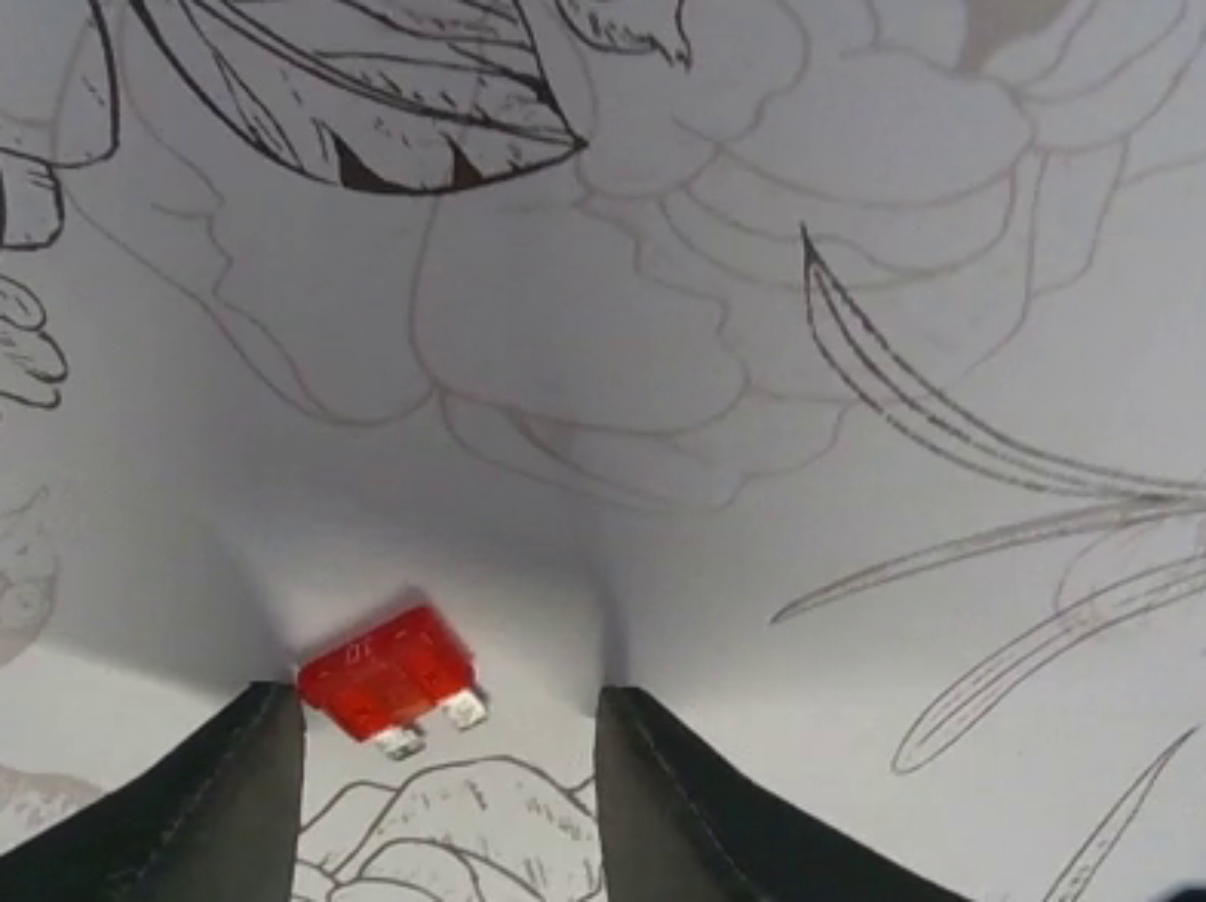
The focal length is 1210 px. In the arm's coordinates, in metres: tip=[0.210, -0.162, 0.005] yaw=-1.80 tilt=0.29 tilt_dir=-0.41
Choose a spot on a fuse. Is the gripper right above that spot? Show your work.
Fuse: at (406, 667)
Where the gripper would land: (408, 703)
Error right in the picture ≈ 0.001 m
Error up in the picture ≈ 0.006 m
Picture right, in the arm's axes = (cos(yaw), sin(yaw)) = (cos(-1.80), sin(-1.80)) = (-0.227, -0.974)
Picture up, in the arm's axes = (-sin(yaw), cos(yaw)) = (0.974, -0.227)
Move = error right × picture right + error up × picture up = 0.001 × (-0.227, -0.974) + 0.006 × (0.974, -0.227) = (0.006, -0.002) m
Goal = tip + move = (0.210, -0.162) + (0.006, -0.002) = (0.216, -0.164) m
Distance to move = √(0.006² + (-0.002)²) = 0.006 m
Lined up (within 0.02 m)? 0.006 < 0.02, so yes
